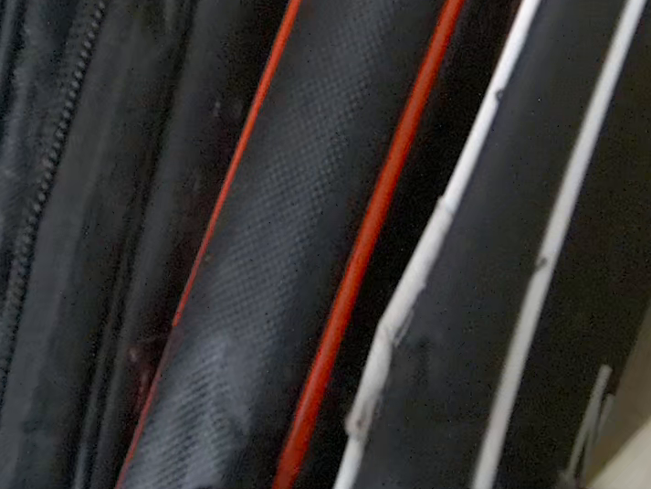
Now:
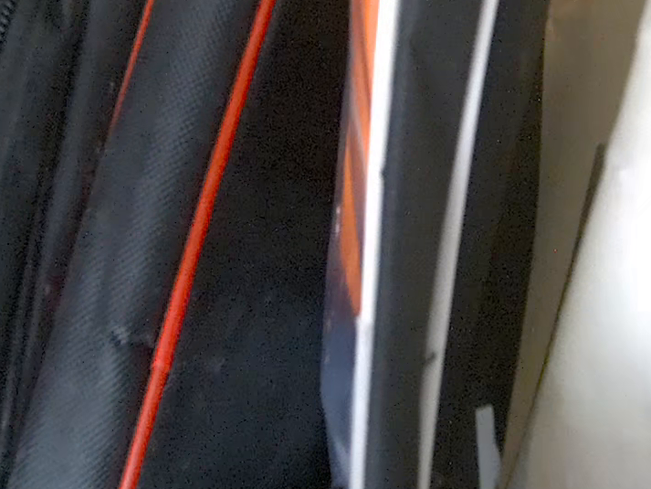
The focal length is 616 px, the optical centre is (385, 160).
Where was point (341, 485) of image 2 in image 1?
moved
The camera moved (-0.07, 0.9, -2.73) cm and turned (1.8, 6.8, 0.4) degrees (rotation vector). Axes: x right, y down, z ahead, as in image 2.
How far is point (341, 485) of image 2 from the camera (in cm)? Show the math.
Match in image 1: it moved, so can't triangulate
Depth by eye ≈ 8.8 cm
